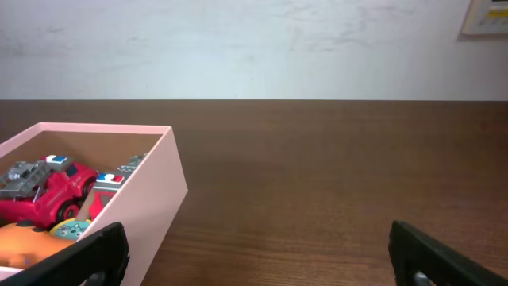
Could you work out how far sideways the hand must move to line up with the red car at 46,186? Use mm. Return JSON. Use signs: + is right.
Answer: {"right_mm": -235}
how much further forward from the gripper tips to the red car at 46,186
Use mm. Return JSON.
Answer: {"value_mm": 170}
